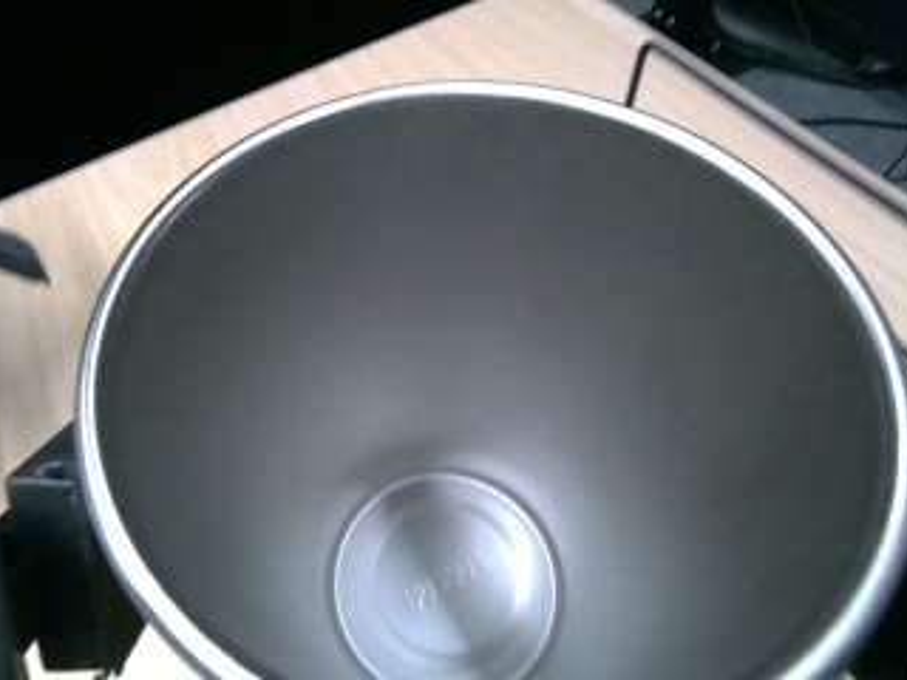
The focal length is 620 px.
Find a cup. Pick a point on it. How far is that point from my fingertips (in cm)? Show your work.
Where the fingertips would meet: at (439, 375), depth ≈ 11.2 cm
Cup: at (500, 352), depth ≈ 10.6 cm
Ahead = object depth − fingertip depth = 10.6 − 11.2 = -0.6 cm
Right of the fingertips ≈ 1.0 cm
Down from the fingertips ≈ -0.4 cm
Total distance = √(ahead² + right² + down²) = √((-0.6)² + 1.0² + (-0.4)²) = 1.2 cm
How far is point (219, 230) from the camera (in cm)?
7.4
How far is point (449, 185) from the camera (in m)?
0.082
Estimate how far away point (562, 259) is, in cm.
8.4
